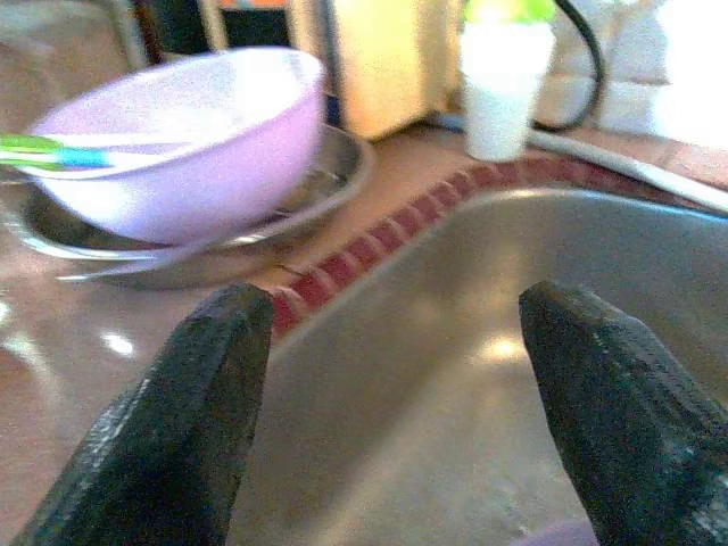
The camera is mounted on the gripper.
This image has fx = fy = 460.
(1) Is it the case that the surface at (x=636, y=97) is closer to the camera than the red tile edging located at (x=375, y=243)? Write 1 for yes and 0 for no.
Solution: 0
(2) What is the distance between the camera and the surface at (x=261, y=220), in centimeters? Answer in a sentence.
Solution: The surface at (x=261, y=220) sits 21.8 centimeters from the camera.
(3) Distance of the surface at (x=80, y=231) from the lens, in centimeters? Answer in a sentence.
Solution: The surface at (x=80, y=231) appears at a camera distance of 23.2 centimeters.
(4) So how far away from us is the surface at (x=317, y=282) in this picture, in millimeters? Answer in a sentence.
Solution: The depth of the surface at (x=317, y=282) is 210 millimeters.
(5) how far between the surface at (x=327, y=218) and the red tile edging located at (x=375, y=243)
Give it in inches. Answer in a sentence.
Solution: The Euclidean distance from the surface at (x=327, y=218) to the red tile edging located at (x=375, y=243) measures 1.2 inches.
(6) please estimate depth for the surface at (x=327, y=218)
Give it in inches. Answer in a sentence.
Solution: The surface at (x=327, y=218) lies at roughly 8.8 inches from the camera.
